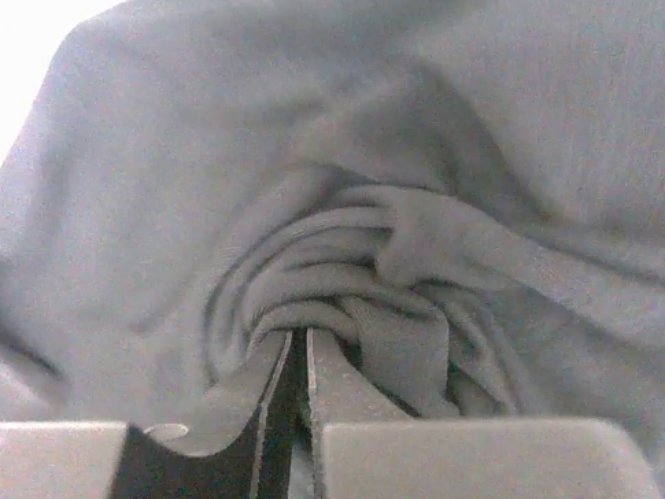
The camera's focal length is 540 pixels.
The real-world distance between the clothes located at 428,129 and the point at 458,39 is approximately 22 mm.
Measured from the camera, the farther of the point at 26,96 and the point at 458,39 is the point at 26,96.
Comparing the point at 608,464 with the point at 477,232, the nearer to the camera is the point at 608,464.
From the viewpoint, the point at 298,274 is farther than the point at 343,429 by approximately 114 mm.
